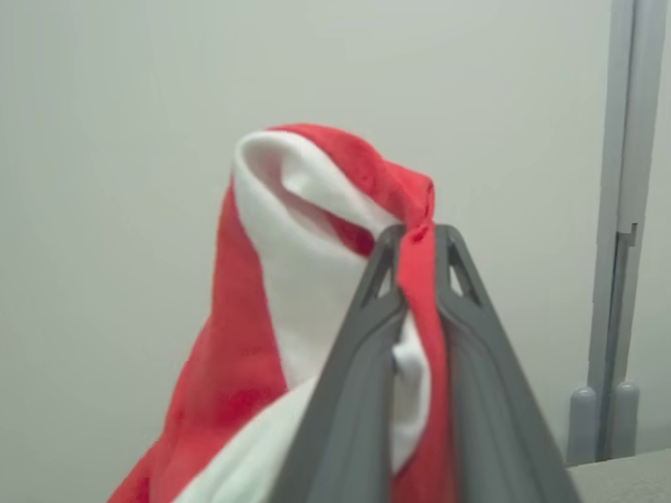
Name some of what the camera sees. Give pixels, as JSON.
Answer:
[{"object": "red-and-white garment", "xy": [251, 350]}]

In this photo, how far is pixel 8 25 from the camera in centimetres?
56.9

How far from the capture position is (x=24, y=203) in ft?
2.14

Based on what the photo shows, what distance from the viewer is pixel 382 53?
0.53m

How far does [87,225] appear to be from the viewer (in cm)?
65.2

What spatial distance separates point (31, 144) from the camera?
62.1cm

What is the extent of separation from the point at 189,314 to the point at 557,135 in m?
0.56

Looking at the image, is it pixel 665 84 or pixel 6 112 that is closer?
pixel 665 84

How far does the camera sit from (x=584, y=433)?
0.66m

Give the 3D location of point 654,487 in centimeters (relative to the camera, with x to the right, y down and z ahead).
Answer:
(26.9, 20.6, 34.7)

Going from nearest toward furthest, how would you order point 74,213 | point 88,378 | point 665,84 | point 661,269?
point 665,84 → point 661,269 → point 74,213 → point 88,378

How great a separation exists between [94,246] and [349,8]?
454mm

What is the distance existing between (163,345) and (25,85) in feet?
1.23

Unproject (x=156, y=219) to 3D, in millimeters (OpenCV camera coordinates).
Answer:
(-227, -43, 636)

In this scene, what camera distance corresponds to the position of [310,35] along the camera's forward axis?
529 mm

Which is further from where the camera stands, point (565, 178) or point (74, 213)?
point (74, 213)

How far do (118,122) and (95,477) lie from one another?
0.59 metres

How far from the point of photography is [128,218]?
2.103 feet
